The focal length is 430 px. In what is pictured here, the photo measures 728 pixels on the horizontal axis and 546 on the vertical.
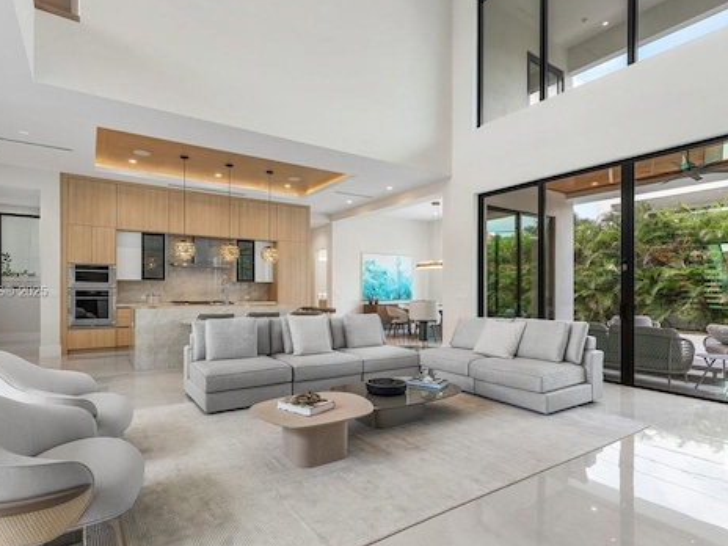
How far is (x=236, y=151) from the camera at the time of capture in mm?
6318

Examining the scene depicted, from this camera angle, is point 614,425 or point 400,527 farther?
point 614,425

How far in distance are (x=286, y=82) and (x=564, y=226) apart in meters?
4.44

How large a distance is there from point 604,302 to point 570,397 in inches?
79.7

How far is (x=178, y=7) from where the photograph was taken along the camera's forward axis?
199 inches

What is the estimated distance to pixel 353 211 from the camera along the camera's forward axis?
10.7m

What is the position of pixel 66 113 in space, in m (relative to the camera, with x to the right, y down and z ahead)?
(-3.49, -1.85, 5.01)

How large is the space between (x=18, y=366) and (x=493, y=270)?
6.49m

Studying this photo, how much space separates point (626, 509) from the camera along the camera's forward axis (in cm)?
239

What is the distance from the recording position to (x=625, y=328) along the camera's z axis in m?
5.49

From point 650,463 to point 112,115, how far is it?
6.25 m

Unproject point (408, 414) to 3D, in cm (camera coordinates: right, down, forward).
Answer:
(40, 131, 387)

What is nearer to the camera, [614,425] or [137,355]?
[614,425]

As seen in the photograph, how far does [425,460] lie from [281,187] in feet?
24.1

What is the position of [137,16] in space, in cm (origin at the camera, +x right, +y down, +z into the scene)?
(-251, -282, 480)

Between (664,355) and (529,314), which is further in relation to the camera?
(529,314)

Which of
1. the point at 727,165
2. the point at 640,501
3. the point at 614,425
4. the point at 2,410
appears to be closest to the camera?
the point at 2,410

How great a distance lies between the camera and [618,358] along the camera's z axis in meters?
5.54

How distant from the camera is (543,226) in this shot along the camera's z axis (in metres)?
6.61

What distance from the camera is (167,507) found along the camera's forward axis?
91.6 inches

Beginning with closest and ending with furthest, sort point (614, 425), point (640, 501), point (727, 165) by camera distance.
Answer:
1. point (640, 501)
2. point (614, 425)
3. point (727, 165)

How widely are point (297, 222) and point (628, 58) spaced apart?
22.7 feet

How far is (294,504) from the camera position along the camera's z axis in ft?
7.80
